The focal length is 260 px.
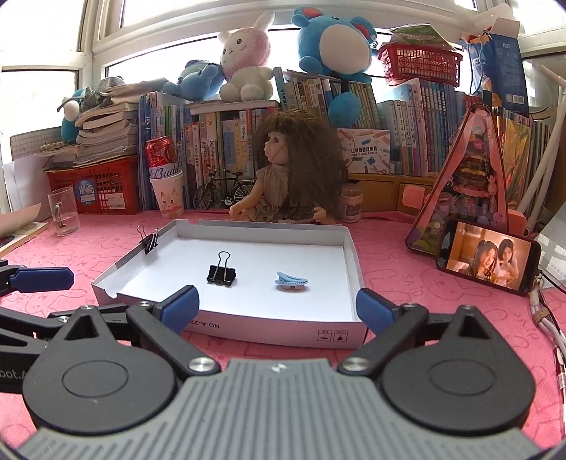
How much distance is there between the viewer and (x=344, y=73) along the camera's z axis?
1.816 ft

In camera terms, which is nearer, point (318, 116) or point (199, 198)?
point (318, 116)

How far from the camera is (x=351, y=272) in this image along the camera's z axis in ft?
1.060

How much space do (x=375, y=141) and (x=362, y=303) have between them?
1.607ft

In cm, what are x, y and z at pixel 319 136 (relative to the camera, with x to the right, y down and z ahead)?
(6.8, -15.4, 43.5)

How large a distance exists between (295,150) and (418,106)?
323mm

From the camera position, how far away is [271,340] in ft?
0.749

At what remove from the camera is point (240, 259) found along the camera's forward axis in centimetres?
39.0

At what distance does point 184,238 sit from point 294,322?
12.18 inches

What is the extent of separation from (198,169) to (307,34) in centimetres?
42.5

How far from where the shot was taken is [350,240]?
0.374 m

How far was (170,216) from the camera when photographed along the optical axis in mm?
571

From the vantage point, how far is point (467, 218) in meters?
0.338

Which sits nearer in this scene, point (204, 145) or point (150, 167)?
point (150, 167)

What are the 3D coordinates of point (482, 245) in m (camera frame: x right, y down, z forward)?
(0.294, 0.028, 0.299)

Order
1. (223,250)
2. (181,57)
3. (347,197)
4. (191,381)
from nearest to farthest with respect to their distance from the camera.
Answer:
(191,381)
(223,250)
(347,197)
(181,57)

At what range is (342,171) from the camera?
0.462 meters

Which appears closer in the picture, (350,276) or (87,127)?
(350,276)

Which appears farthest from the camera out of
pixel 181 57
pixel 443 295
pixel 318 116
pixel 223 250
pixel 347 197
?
pixel 181 57

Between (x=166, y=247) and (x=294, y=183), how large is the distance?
0.825ft

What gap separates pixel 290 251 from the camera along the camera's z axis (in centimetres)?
41.1

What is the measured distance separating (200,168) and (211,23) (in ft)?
1.597

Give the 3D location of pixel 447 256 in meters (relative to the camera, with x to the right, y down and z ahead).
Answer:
(0.250, 0.045, 0.334)
